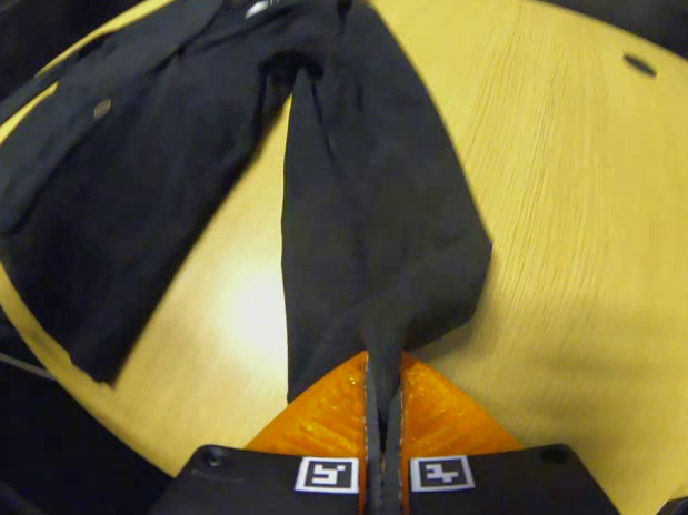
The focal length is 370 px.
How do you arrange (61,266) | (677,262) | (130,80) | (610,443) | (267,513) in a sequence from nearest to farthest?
1. (267,513)
2. (610,443)
3. (677,262)
4. (61,266)
5. (130,80)

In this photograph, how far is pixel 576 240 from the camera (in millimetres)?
207

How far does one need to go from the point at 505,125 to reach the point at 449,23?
22.7 centimetres

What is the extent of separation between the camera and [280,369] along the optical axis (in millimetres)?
203

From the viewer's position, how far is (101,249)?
24.6 cm

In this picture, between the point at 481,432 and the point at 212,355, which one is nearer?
the point at 481,432

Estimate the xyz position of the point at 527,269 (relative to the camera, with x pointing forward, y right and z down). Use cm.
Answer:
(20.5, 11.2, 0.8)

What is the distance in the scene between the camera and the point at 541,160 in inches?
9.36

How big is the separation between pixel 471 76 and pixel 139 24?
0.545 m

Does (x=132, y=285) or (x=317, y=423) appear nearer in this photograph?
(x=317, y=423)

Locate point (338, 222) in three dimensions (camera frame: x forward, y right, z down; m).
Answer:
(0.229, -0.003, -0.025)

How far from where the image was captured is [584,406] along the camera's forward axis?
0.165m

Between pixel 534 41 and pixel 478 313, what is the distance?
38.3 cm

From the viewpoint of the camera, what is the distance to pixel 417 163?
247mm

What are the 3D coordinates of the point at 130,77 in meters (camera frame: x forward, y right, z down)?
(0.336, -0.264, -0.241)

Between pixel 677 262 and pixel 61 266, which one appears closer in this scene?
pixel 677 262

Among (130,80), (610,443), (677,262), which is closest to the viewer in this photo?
(610,443)

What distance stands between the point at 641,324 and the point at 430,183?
183 mm

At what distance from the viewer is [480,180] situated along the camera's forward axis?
0.236 metres

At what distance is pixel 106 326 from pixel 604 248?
35.4 cm

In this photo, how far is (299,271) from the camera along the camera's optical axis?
0.218m

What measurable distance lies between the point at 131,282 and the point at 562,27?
609 millimetres

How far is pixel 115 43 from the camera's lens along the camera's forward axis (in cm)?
40.6
